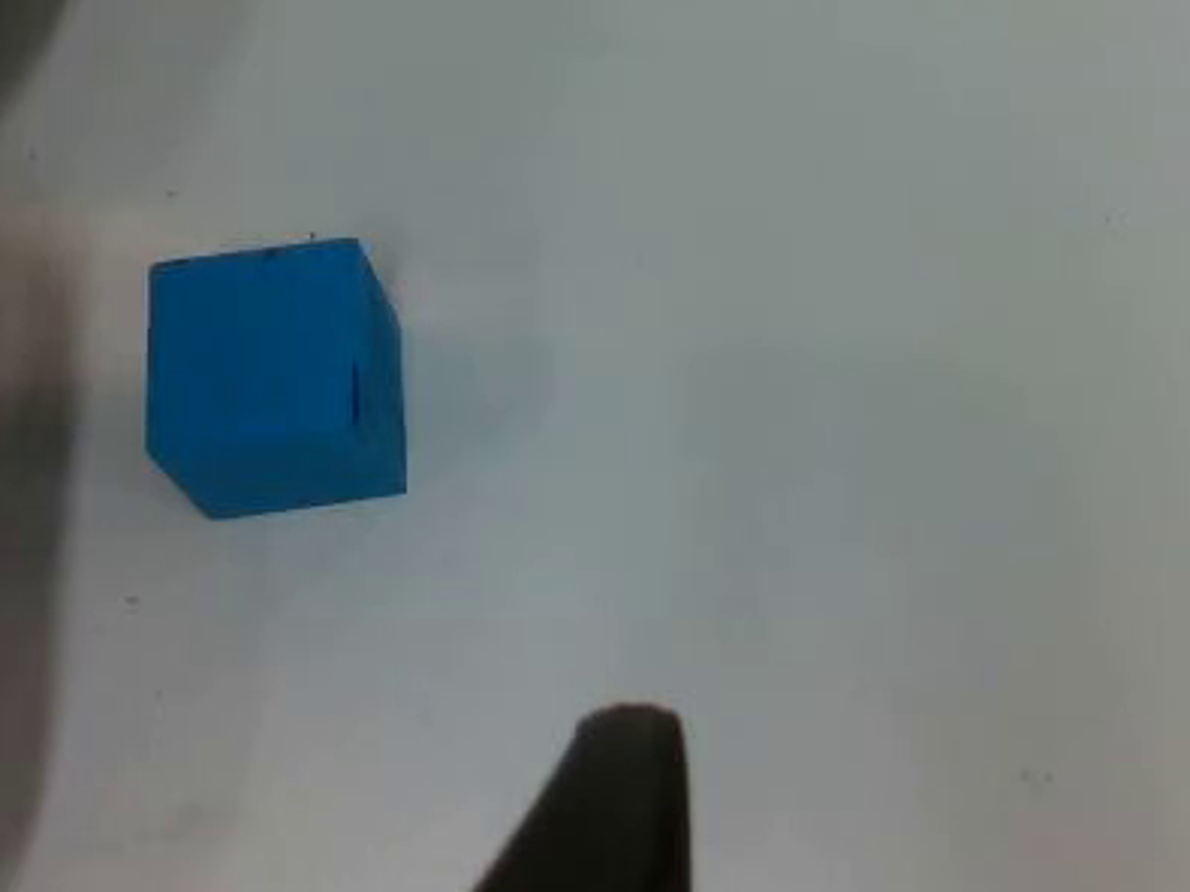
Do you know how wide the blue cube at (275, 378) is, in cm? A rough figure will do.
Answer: 6 cm
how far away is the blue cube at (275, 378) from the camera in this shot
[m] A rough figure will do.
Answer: 0.42 m
